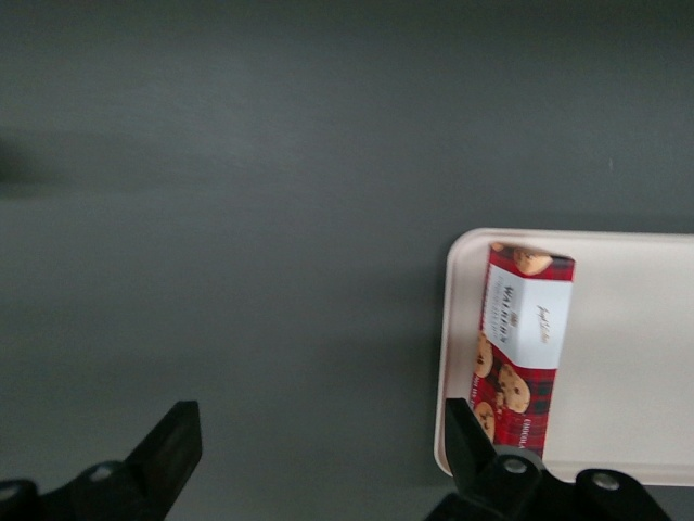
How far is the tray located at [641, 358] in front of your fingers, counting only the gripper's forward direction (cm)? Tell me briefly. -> About 23.2 centimeters, forward only.
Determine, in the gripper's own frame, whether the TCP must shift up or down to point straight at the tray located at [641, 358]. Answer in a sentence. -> It's down.
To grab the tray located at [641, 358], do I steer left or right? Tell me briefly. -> Should be right.
